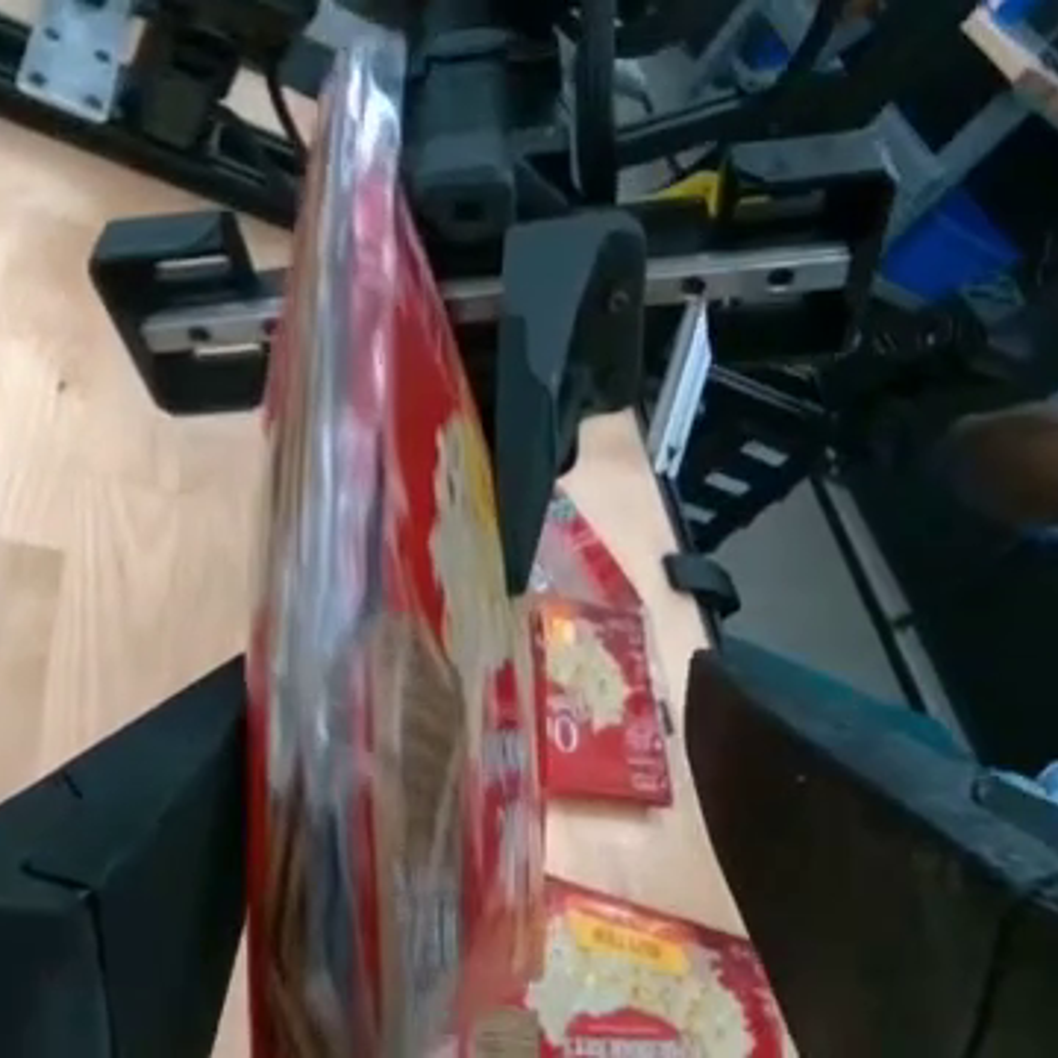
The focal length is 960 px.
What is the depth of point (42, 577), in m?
0.375
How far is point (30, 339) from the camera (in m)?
0.441
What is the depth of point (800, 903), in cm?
8.1
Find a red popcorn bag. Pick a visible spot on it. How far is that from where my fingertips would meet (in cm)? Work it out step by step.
Where the fingertips would meet: at (484, 705), depth: about 11.0 cm
Red popcorn bag: at (606, 745), depth: about 45.6 cm
Ahead = object depth - fingertip depth = 45.6 - 11.0 = 34.6 cm
Right of the fingertips: about 9.1 cm
Down from the fingertips: about 8.0 cm
Distance = sqrt(ahead^2 + right^2 + down^2) = sqrt(34.6^2 + 9.1^2 + 8.0^2) = 36.7 cm
